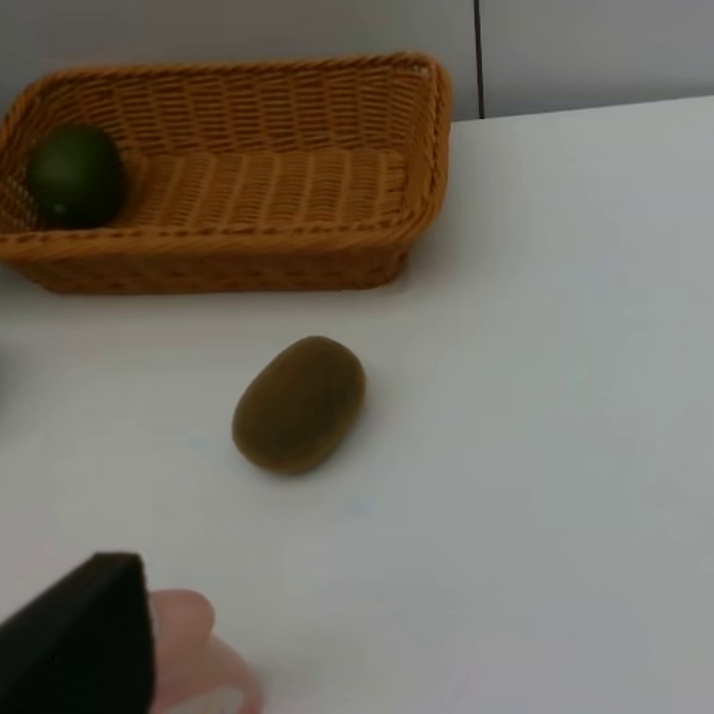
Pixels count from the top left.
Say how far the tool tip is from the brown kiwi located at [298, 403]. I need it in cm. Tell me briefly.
Looks like 34.3 centimetres.
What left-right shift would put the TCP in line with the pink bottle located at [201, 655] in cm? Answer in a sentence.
My estimate is 8.8 centimetres to the left.
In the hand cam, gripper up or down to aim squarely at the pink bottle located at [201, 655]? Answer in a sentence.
Shift down, then it points at the pink bottle located at [201, 655].
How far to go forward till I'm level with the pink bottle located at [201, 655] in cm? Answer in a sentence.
That'd be 17.9 centimetres.
